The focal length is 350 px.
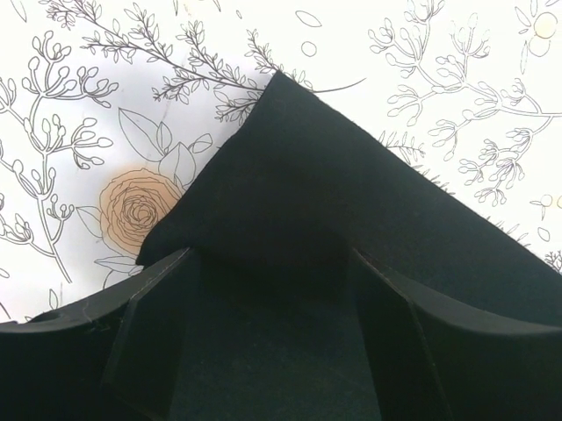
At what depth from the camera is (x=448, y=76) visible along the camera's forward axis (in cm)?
14.5

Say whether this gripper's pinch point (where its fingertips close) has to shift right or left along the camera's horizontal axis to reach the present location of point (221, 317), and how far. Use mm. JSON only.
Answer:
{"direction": "left", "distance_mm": 22}

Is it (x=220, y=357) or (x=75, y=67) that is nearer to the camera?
(x=75, y=67)

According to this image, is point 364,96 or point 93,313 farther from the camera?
point 364,96

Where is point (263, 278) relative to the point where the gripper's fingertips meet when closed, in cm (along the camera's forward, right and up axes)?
(0.2, -0.3, -1.1)

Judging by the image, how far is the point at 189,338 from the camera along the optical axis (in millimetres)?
156

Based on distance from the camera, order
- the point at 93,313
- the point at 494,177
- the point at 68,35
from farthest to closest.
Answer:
the point at 494,177
the point at 68,35
the point at 93,313

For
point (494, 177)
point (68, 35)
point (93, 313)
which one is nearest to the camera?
point (93, 313)

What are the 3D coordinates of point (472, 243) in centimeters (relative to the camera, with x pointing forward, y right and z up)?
(15.4, 9.0, -1.3)

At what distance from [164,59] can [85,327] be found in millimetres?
110

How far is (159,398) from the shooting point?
105 mm

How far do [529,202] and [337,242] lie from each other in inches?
3.73

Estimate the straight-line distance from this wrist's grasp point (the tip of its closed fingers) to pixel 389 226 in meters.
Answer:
0.053

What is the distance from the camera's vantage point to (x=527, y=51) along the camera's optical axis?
145mm

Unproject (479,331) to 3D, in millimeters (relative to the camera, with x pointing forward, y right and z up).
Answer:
(60, 36, -21)

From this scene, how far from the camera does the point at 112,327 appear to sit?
75 millimetres

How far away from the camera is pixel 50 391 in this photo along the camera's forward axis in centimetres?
5.9

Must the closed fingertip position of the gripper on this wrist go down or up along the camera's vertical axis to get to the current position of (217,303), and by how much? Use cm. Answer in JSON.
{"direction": "down", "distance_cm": 2.2}

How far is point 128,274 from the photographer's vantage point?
15.4 cm

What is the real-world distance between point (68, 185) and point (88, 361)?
10.1 centimetres

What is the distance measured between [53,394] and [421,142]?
151 millimetres

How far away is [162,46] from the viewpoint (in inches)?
5.33

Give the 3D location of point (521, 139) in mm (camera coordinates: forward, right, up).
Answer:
(153, 111, 34)

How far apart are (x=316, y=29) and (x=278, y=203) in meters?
0.072

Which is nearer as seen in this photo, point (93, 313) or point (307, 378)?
point (93, 313)

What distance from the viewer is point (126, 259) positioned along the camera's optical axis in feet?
0.499

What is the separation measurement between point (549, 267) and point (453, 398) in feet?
0.449
